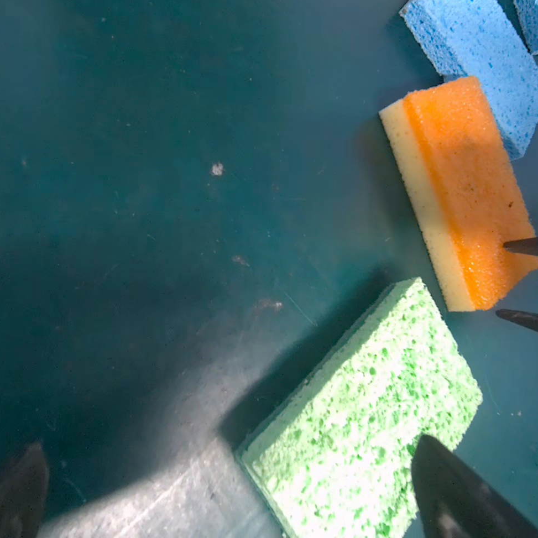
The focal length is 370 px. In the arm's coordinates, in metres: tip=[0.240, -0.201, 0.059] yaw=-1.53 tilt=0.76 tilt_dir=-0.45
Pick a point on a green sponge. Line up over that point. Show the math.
Green sponge: pixel (359, 420)
Where the gripper would land: (169, 409)
Offset right in the picture ≈ 0.074 m
Offset up in the picture ≈ -0.007 m
Picture right, in the arm's axes = (cos(yaw), sin(yaw)) = (cos(-1.53), sin(-1.53)) = (0.041, -0.999)
Picture up, in the arm's axes = (-sin(yaw), cos(yaw)) = (0.999, 0.041)
Move = offset right * picture right + offset up * picture up = 0.074 * (0.041, -0.999) + (-0.007) * (0.999, 0.041) = (-0.004, -0.074) m
Target = tip + move = (0.240, -0.201) + (-0.004, -0.074) = (0.236, -0.275) m
Distance to move = sqrt((-0.004)^2 + (-0.074)^2) = 0.074 m
Lined up before the move (within 0.02 m)? 0.074 >= 0.02, so no
